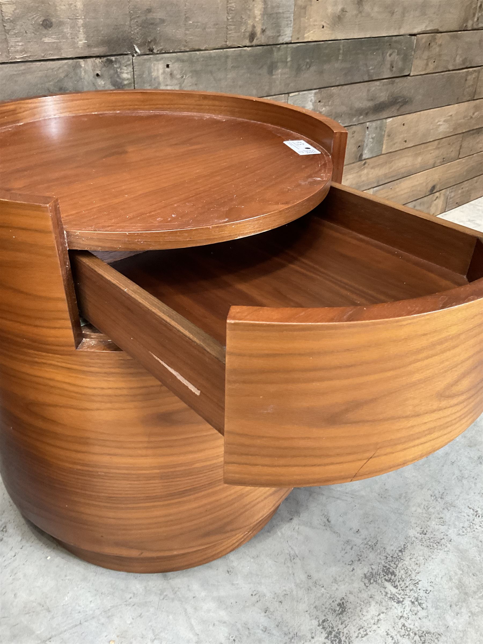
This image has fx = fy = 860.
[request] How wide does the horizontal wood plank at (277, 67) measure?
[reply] 0.12 m
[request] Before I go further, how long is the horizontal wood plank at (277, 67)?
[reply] 0.70 m
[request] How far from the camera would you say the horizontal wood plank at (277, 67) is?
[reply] 2.19 m
